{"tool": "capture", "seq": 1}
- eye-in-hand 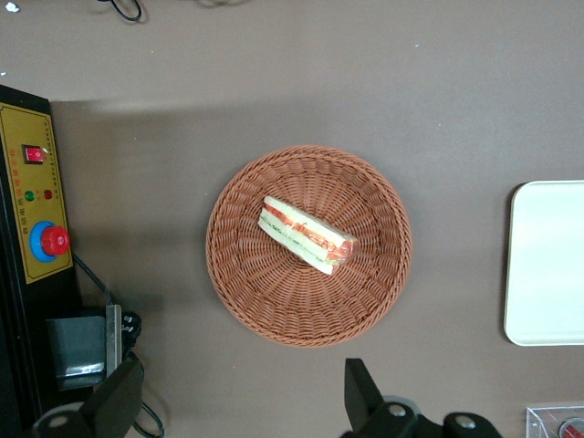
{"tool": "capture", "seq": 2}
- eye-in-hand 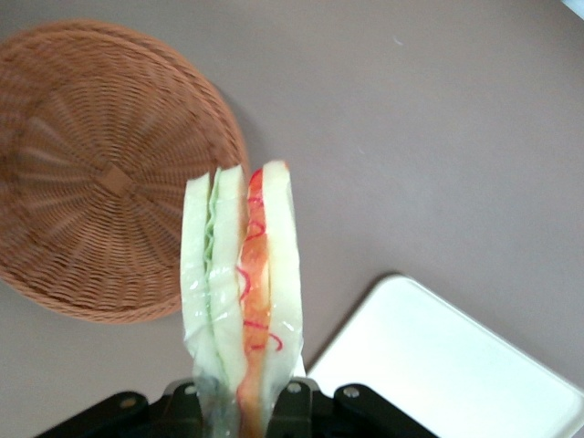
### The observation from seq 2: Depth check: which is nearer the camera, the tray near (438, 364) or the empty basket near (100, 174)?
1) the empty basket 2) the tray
1)

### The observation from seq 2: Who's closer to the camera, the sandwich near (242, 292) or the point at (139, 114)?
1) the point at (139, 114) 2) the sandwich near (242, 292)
2)

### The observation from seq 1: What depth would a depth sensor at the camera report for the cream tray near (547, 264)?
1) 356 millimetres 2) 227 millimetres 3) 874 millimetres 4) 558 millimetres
4)

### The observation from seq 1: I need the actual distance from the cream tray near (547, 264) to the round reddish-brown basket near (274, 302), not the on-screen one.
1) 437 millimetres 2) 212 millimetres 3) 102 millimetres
1)

